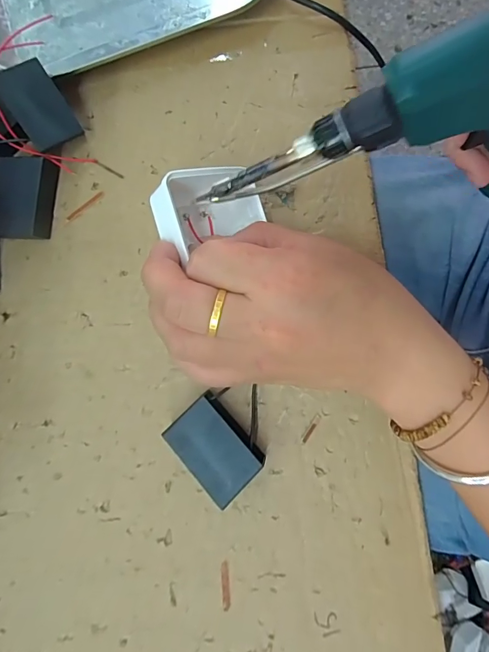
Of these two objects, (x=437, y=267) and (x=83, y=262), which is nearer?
(x=83, y=262)

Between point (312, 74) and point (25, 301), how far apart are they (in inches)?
8.95

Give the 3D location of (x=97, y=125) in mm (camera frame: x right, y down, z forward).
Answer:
(-96, -135, 249)

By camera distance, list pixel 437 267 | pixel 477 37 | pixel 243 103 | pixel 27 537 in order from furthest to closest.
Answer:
1. pixel 437 267
2. pixel 27 537
3. pixel 243 103
4. pixel 477 37

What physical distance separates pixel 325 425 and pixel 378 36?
47.24 inches

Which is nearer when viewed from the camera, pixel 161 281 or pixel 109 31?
pixel 161 281

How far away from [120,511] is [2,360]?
10.7 cm

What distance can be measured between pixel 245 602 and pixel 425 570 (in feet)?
0.302

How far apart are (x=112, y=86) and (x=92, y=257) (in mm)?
115

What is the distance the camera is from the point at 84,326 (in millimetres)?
255

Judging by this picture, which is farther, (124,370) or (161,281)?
(124,370)

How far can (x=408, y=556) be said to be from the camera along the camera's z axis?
23.5 cm

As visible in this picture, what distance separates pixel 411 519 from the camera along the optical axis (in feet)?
0.771

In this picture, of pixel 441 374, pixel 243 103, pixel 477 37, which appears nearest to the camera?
pixel 477 37

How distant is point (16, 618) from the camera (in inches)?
10.45

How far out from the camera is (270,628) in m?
0.248

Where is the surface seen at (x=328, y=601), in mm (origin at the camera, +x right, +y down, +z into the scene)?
(46, 129, 244)

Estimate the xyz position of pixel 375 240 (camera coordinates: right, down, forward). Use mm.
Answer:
(79, -55, 229)

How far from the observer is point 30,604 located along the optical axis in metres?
0.264

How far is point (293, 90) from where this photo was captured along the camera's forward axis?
23.0cm

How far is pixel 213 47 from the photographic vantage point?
0.769 feet

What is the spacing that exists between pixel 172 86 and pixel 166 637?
305 mm

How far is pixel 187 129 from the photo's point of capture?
241 millimetres
